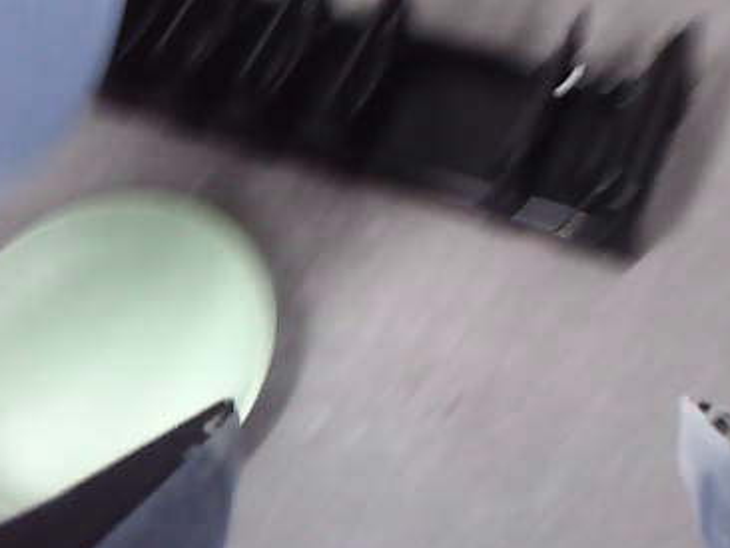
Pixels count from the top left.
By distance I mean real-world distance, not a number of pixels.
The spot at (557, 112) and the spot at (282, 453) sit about 25.6 cm from each other.
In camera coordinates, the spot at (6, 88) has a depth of 39.7 cm.
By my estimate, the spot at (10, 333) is 56.4 cm from the camera.
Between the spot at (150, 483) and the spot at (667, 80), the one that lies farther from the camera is the spot at (667, 80).
